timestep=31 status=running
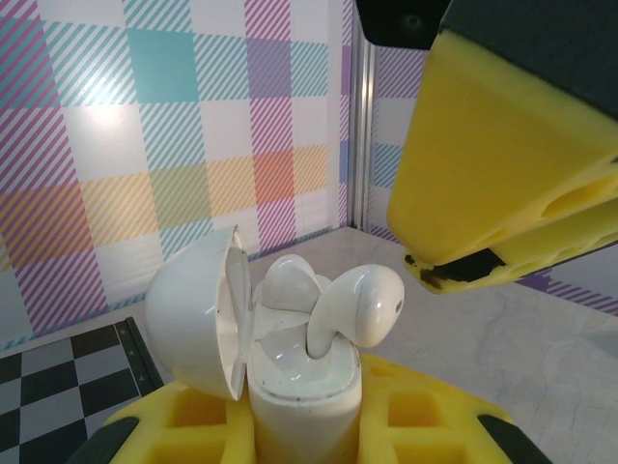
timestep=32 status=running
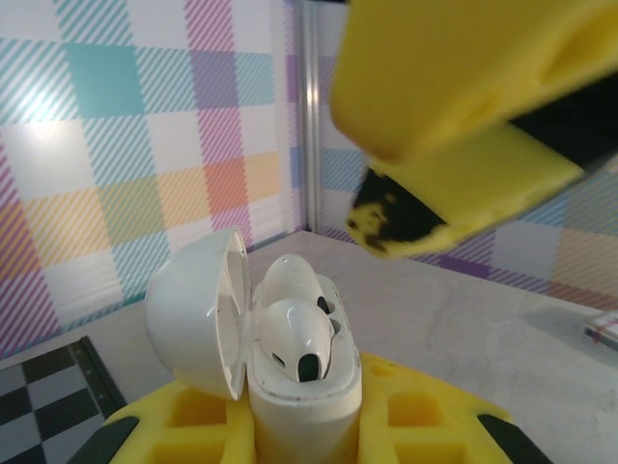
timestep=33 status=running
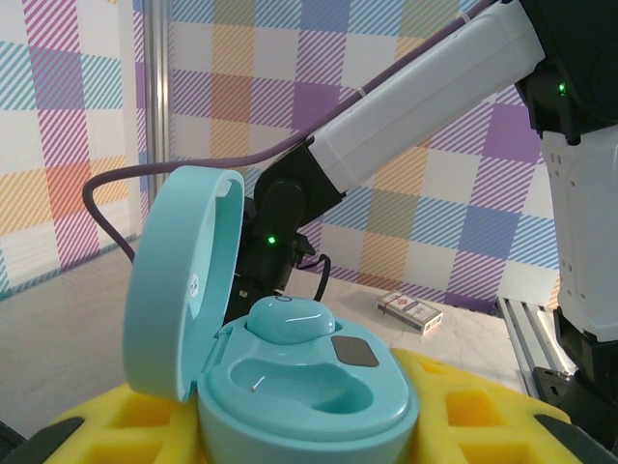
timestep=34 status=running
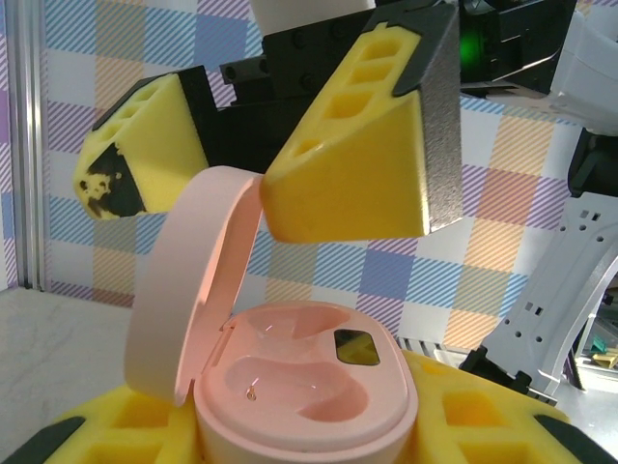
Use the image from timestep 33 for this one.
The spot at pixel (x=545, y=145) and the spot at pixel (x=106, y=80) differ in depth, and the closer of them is the spot at pixel (x=545, y=145).
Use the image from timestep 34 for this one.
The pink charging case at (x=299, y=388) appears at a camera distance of 8 cm.
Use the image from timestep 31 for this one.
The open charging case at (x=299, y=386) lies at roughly 6 cm from the camera.
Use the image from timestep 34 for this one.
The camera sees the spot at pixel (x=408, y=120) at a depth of 7 cm.
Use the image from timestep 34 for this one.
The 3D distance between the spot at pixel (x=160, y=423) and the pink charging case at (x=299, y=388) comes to 3 cm.
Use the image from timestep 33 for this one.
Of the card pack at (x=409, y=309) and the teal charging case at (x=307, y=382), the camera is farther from the card pack.
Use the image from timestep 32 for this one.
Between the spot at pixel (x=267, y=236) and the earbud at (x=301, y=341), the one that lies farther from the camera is the spot at pixel (x=267, y=236).
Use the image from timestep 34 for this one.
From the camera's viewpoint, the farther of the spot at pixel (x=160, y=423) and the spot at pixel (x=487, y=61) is the spot at pixel (x=487, y=61).
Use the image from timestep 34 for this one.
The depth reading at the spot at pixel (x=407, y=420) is 7 cm.
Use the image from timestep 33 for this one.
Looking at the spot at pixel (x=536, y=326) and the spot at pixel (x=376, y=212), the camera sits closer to the spot at pixel (x=536, y=326).
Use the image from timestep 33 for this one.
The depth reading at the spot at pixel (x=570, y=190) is 31 cm.
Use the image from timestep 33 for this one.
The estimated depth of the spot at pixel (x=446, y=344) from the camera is 55 cm.
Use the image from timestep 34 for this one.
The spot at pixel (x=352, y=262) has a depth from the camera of 71 cm.
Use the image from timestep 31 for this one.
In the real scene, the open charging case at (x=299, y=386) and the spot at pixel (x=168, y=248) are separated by 54 cm, point to point.
